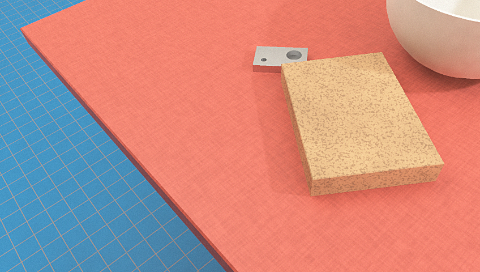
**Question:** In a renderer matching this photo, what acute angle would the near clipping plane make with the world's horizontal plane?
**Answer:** 42 deg.

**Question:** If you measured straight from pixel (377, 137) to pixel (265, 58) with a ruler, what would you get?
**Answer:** 0.18 m.

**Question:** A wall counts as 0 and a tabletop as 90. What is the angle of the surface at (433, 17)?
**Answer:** 1 deg.

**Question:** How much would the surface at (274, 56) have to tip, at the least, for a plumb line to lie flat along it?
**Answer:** 90 deg.

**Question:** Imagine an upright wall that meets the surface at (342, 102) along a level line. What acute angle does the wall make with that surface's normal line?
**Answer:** 0 deg.

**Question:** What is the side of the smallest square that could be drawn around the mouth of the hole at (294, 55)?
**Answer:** 0.02 m.

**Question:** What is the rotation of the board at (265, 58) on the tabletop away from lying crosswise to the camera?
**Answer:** 9 deg.

